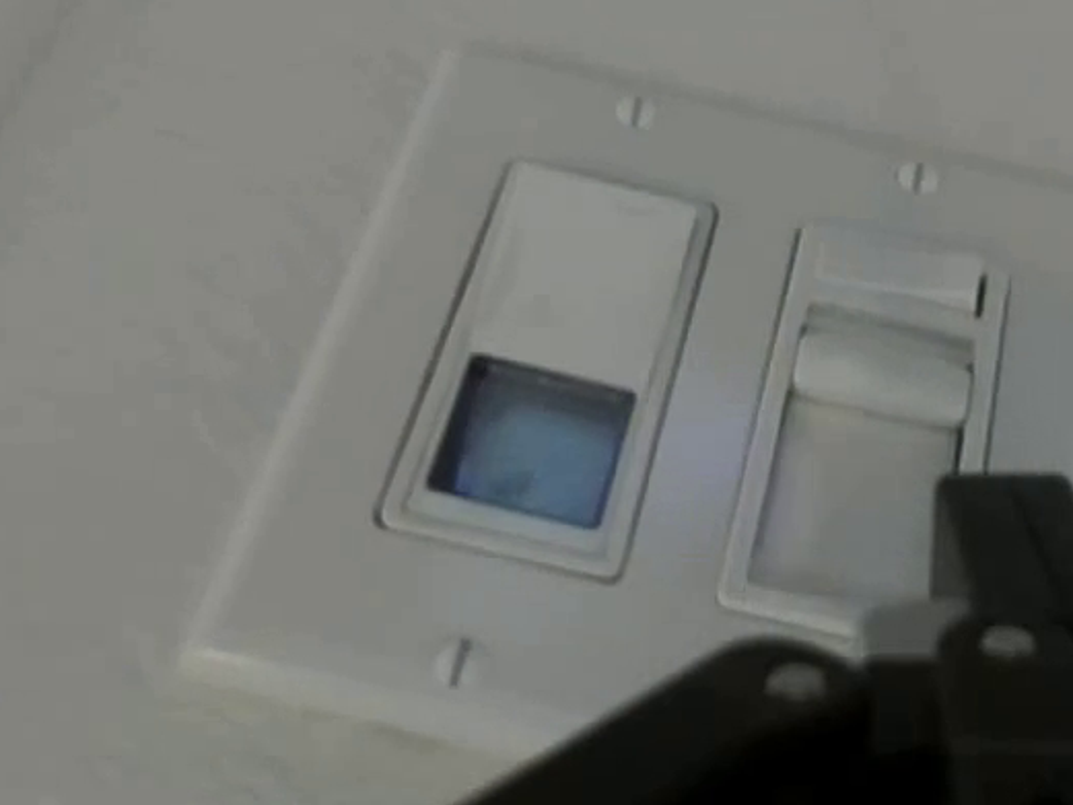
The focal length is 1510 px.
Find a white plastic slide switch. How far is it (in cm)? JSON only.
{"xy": [544, 392], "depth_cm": 21.4}
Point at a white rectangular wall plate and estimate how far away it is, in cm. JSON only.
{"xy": [709, 313], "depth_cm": 22.4}
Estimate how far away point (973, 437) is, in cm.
21.9
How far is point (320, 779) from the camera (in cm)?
18.6
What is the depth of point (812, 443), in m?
0.214
